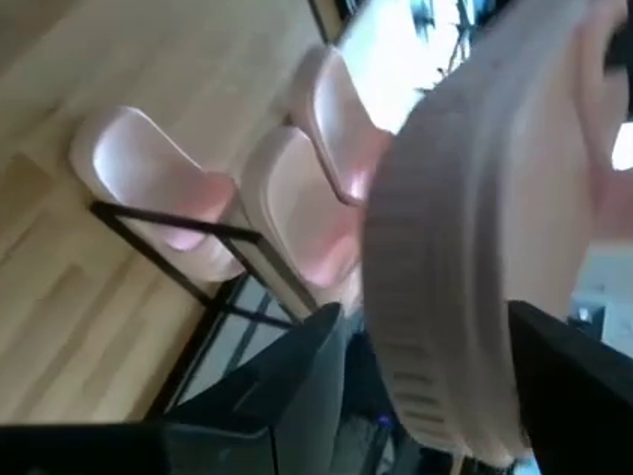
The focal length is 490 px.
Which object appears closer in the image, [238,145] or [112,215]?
[112,215]

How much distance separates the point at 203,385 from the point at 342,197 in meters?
0.302

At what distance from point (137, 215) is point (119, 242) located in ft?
0.205

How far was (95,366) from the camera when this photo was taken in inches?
19.33

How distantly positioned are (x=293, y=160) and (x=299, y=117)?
0.040 meters

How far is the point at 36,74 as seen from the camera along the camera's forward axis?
0.397m

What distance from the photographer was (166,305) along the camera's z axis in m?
0.552

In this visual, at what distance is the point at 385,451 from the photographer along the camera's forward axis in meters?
2.913

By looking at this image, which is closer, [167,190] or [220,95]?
[167,190]

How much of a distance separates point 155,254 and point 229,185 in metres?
0.106

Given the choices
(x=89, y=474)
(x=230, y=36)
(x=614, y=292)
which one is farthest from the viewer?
(x=614, y=292)

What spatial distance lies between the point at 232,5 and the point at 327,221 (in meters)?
0.275

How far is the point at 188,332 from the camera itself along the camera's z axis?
0.593 m

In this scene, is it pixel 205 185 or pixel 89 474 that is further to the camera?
pixel 205 185

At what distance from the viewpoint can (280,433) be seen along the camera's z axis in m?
0.062

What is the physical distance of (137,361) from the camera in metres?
0.533

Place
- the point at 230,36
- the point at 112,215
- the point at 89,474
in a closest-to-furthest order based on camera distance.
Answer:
the point at 89,474
the point at 112,215
the point at 230,36

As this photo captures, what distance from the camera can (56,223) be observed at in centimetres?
43.2

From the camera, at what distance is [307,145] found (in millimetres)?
411

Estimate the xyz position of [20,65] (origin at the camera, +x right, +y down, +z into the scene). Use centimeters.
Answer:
(-21.3, -12.5, 38.6)

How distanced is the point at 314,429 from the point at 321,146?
375 millimetres

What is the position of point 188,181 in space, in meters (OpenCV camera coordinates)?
(-0.126, -0.057, 0.513)

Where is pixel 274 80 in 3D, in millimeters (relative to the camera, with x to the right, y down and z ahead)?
(-52, -202, 639)
